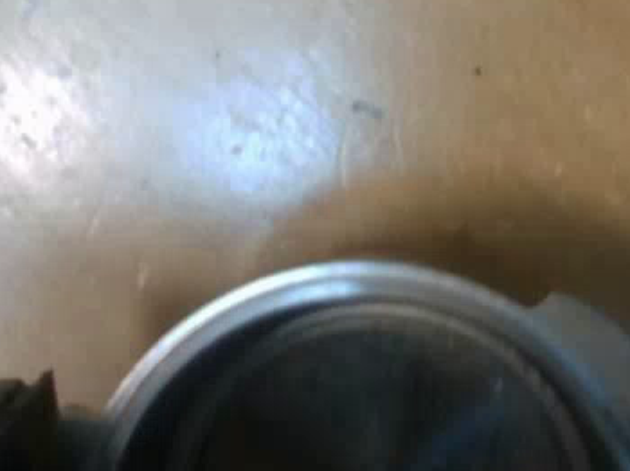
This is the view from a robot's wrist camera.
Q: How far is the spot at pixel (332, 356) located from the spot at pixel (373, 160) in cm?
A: 2.5 cm.
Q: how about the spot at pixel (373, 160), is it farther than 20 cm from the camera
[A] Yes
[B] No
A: [B] No
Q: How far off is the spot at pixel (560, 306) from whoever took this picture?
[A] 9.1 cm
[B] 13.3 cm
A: [B] 13.3 cm
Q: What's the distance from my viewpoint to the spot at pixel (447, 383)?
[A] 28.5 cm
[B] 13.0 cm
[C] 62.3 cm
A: [B] 13.0 cm
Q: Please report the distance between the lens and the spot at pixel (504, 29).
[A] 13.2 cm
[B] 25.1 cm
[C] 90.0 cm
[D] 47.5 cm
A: [A] 13.2 cm
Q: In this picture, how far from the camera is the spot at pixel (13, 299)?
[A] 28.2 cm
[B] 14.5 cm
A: [B] 14.5 cm
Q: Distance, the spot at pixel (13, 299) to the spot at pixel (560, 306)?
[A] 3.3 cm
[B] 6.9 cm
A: [B] 6.9 cm
